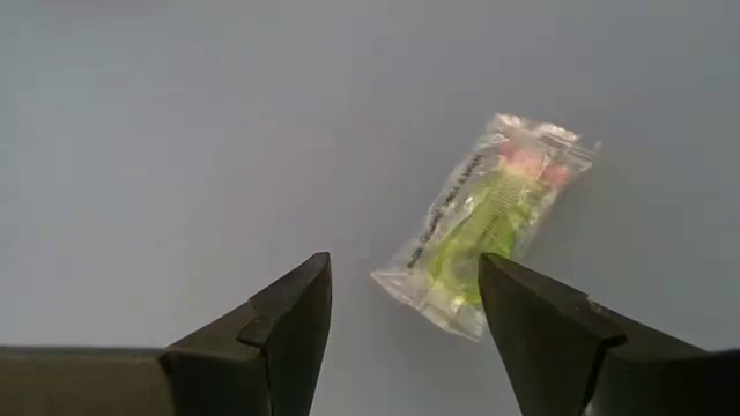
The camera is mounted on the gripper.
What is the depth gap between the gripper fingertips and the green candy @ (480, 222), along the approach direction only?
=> About 19 mm along the axis.
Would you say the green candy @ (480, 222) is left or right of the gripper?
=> Right, as far as I can tell.
